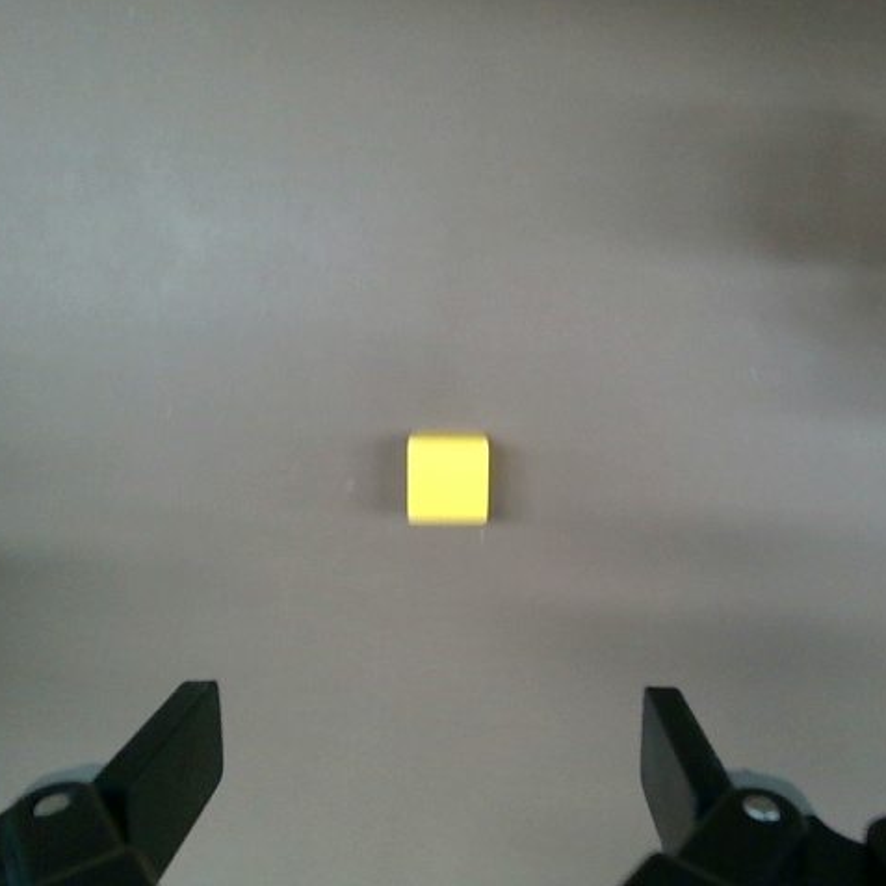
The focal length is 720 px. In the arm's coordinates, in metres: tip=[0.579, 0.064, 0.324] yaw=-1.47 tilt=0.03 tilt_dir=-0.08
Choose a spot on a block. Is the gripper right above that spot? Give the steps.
Block: pixel (446, 463)
Spot straight below the gripper: (461, 499)
Offset right in the picture: about -0.009 m
Offset up in the picture: about 0.023 m
Picture right, in the arm's axes = (cos(yaw), sin(yaw)) = (cos(-1.47), sin(-1.47)) = (0.101, -0.995)
Picture up, in the arm's axes = (-sin(yaw), cos(yaw)) = (0.995, 0.101)
Move = offset right * picture right + offset up * picture up = -0.009 * (0.101, -0.995) + 0.023 * (0.995, 0.101) = (0.022, 0.011) m
Target = tip + move = (0.579, 0.064) + (0.022, 0.011) = (0.601, 0.075) m
Length of the move = sqrt(0.022^2 + 0.011^2) = 0.025 m
Lined up (within 0.02 m)? 0.025 >= 0.02, so no
